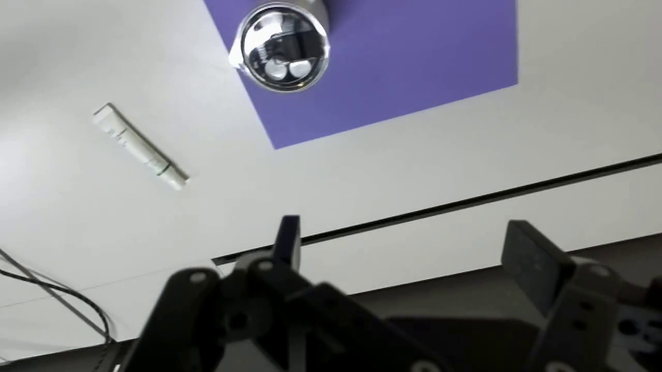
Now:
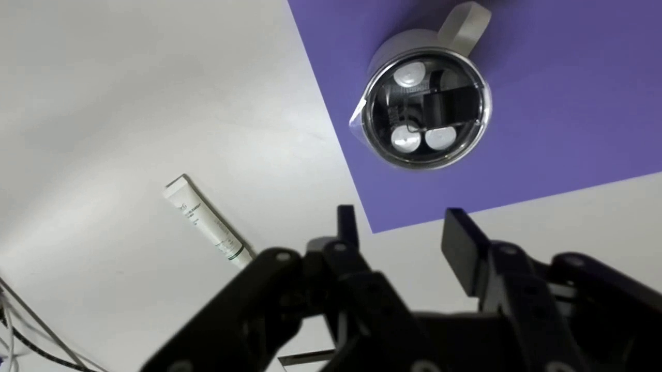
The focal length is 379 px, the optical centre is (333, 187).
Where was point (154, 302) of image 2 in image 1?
[96, 217]
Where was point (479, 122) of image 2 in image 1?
[322, 57]
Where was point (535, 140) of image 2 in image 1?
[386, 70]
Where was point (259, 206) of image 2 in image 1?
[178, 129]
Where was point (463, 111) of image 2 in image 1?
[311, 49]
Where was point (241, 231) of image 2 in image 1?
[166, 151]
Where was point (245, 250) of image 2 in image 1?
[171, 167]
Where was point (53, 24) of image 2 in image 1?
out of view
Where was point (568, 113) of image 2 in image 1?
[407, 50]
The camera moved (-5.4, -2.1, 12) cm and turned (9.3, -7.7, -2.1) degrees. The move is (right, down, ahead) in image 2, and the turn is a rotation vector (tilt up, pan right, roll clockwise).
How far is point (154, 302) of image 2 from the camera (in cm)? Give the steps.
Same point in image 1: (96, 217)
Lens distortion: small
With the camera's turn undone = (96, 217) rotated by (-9.3, 7.7, 2.1) degrees = (155, 268)
Disparity in y = 268 − 302 = -34 px
Pixels from centre = 268 − 187 = 81 px
Depth = (focal length × move down − pixels from centre × move ahead) ÷ disparity = (379 × (-2.1) − 81 × 12) ÷ (-34) = (-795.9 − 972) ÷ (-34) = -1767.9 ÷ (-34) = 52.0 cm
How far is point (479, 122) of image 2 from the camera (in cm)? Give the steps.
Same point in image 1: (322, 57)
Lens distortion: small
With the camera's turn undone = (322, 57) rotated by (-9.3, 7.7, 2.1) degrees = (376, 123)
Disparity in x = 376 − 479 = -103 px
Pixels from centre = 376 − 333 = 43 px
Depth = (focal length × move right − pixels from centre × move ahead) ÷ disparity = (379 × (-5.4) − 43 × 12) ÷ (-103) = (-2046.6 − 516) ÷ (-103) = -2562.6 ÷ (-103) = 24.9 cm
